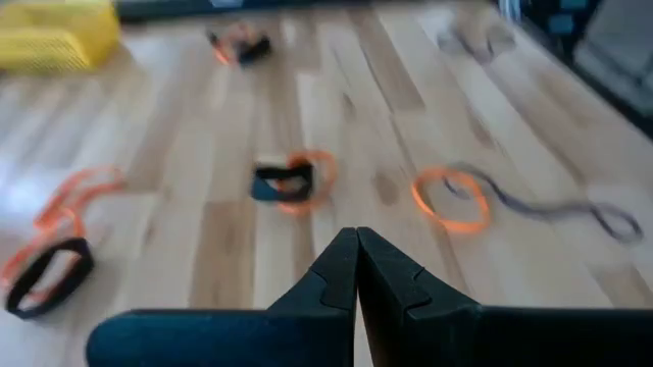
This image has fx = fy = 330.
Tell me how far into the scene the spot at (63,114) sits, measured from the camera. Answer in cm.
37.1 cm.
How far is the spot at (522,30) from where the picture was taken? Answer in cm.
46.0 cm.
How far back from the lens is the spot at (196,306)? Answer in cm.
21.6 cm.
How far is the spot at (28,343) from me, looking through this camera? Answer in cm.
20.5 cm.
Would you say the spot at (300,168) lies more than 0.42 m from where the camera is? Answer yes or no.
No.
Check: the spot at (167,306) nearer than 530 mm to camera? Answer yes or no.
Yes.
